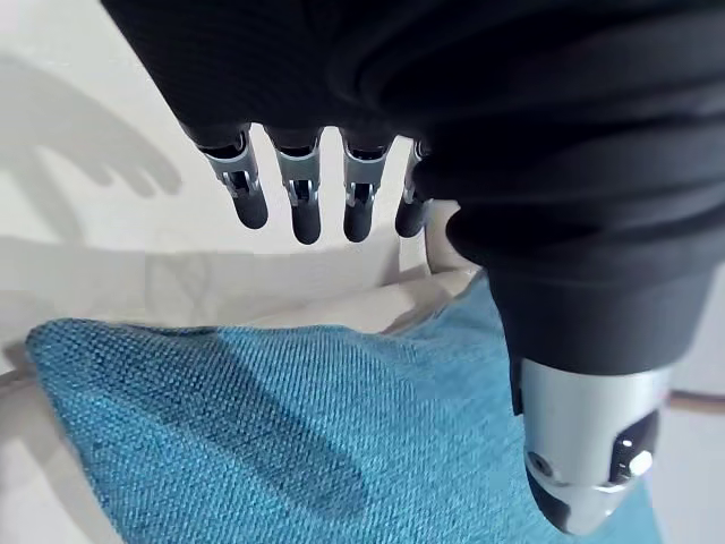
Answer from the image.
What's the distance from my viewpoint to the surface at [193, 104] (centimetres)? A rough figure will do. Depth: 7 cm.
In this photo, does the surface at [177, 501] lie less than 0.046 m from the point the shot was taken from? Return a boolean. false
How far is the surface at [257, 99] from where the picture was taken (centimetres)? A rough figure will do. I'd say 7 cm.
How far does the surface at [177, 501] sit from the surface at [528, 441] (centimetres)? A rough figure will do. Somewhere around 11 cm.
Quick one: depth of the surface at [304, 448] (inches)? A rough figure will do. Depth: 5 in.
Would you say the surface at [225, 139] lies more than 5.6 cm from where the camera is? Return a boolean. true
